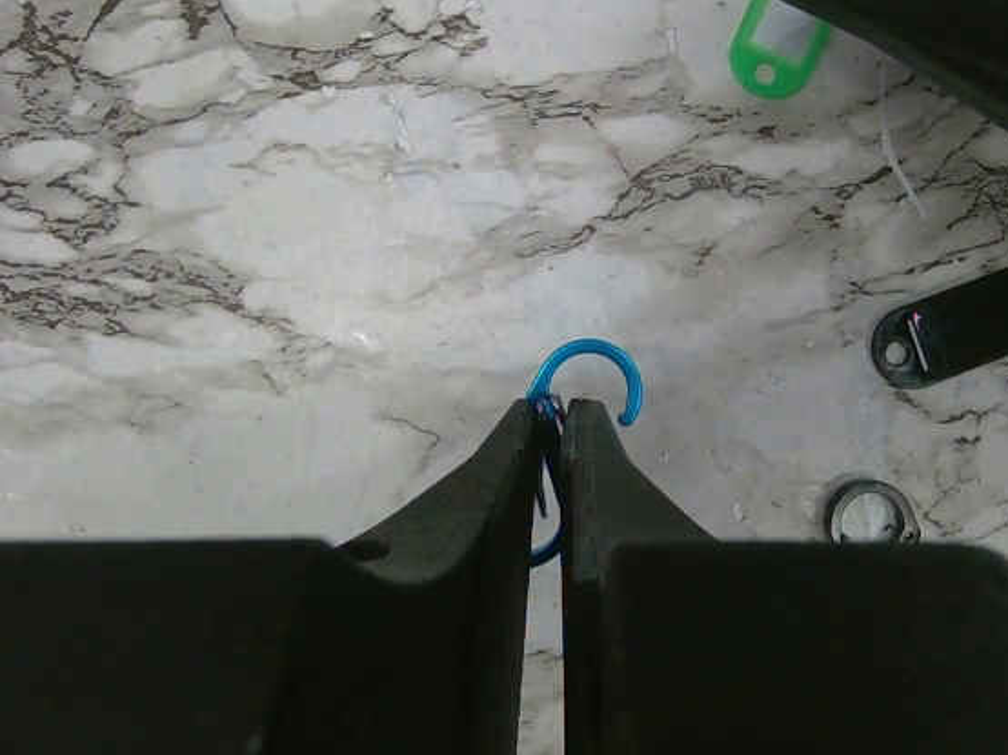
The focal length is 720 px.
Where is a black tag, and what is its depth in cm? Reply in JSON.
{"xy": [976, 322], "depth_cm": 18.4}
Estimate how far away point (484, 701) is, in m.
0.063
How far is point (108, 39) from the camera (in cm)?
18.2
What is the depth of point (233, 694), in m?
0.029
